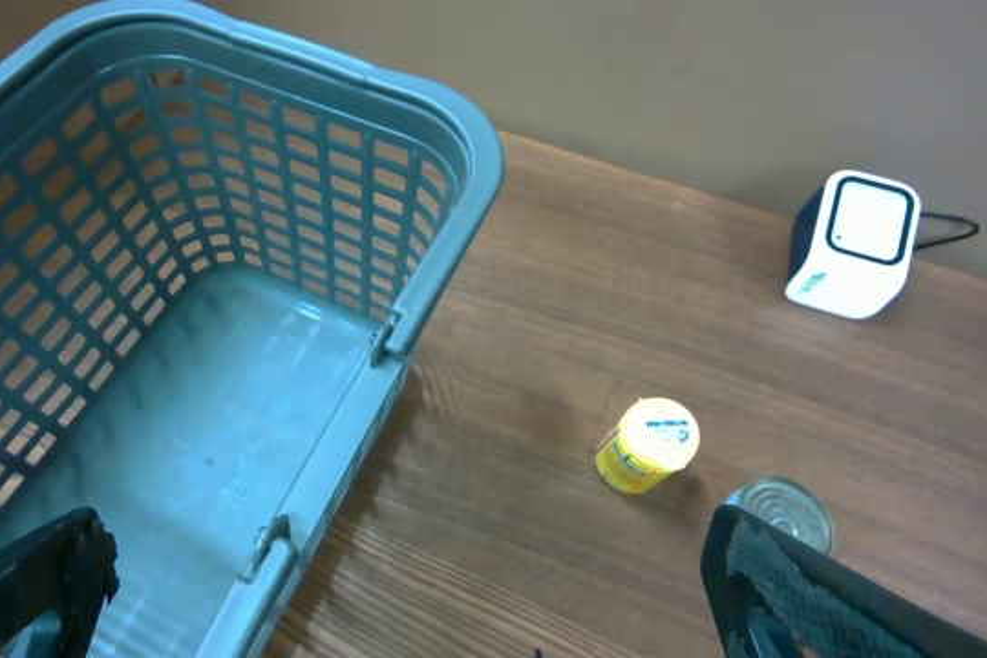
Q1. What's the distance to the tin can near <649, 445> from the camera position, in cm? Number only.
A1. 44

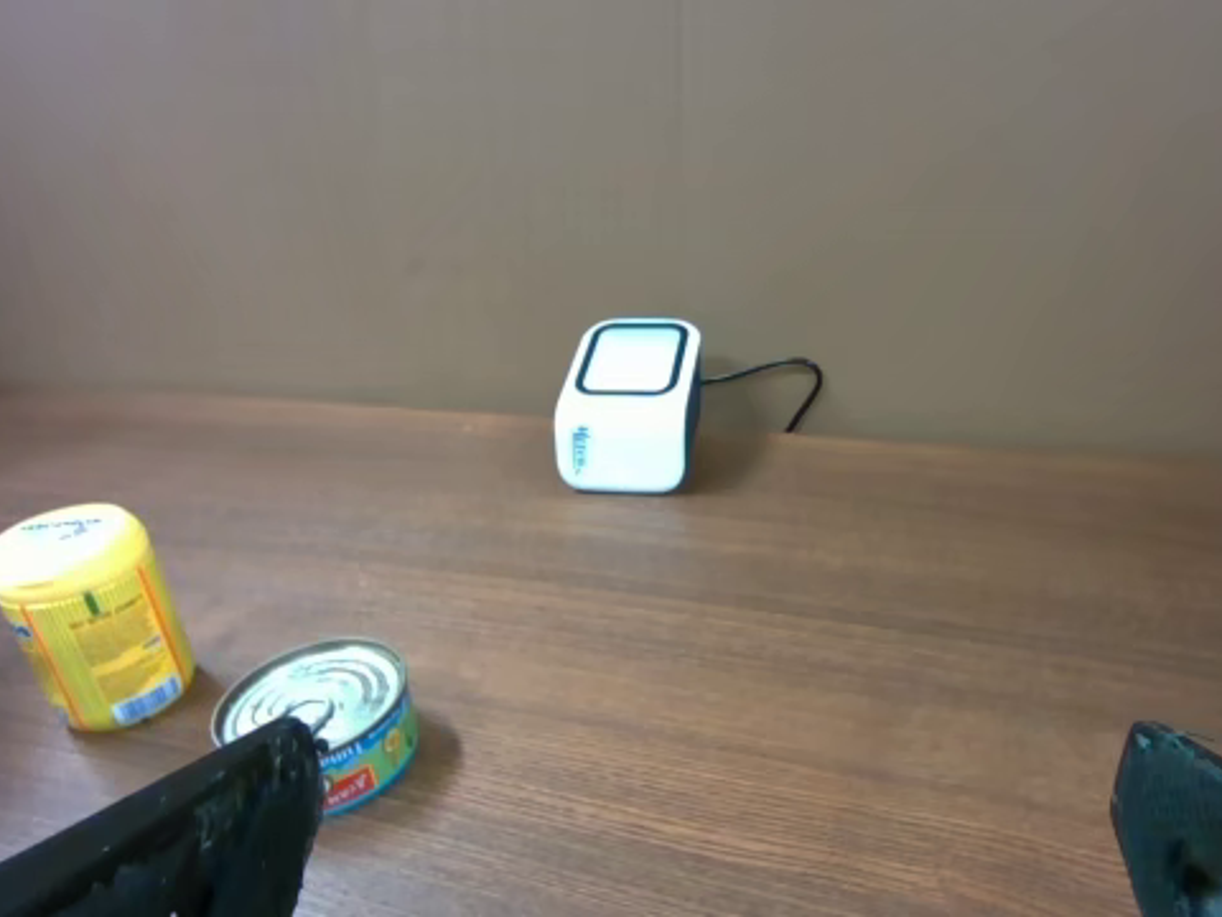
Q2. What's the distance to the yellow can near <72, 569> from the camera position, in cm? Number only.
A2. 34

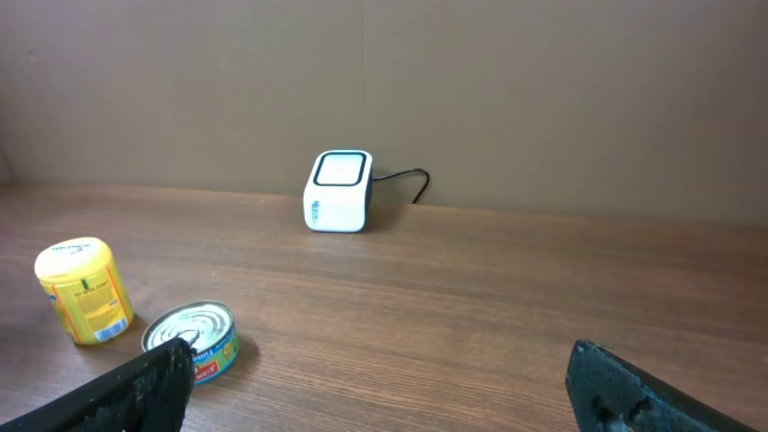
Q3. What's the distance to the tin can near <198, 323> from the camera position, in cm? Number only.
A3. 34

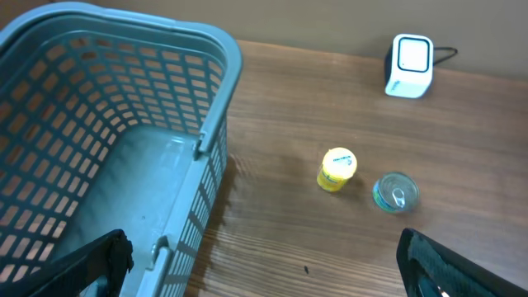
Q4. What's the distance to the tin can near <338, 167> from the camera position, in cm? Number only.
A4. 46

